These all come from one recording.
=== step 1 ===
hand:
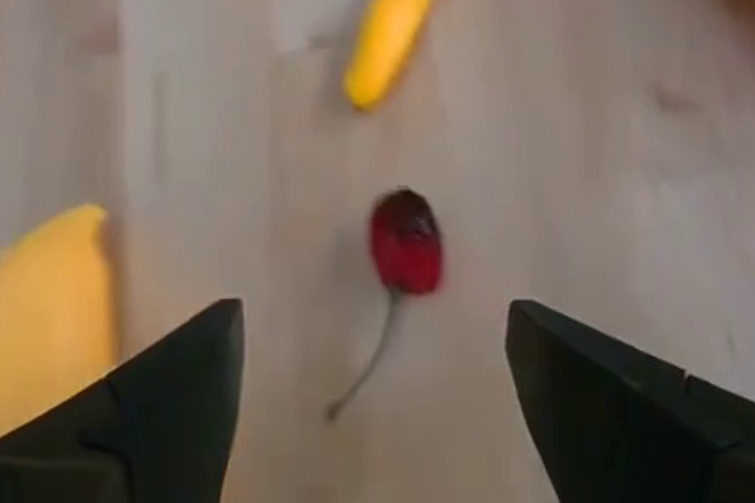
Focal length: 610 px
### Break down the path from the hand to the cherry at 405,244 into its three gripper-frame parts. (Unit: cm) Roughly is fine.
right: 1, then up: 0, then forward: 3

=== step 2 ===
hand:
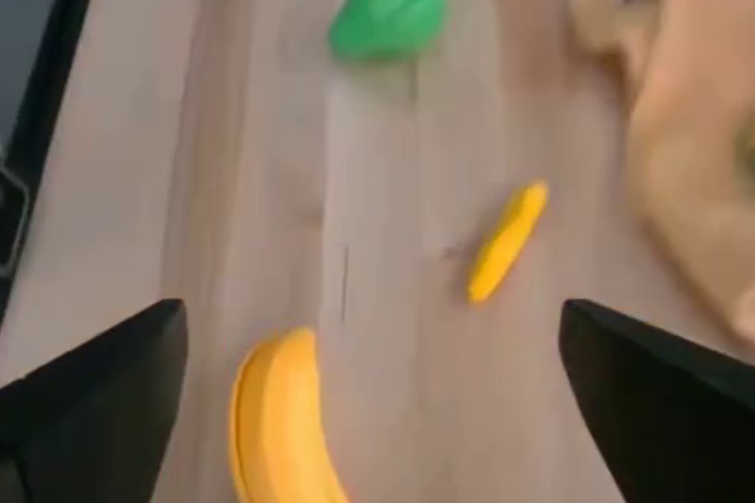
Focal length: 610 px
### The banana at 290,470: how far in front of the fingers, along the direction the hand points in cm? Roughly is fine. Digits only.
7

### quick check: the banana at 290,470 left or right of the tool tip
left

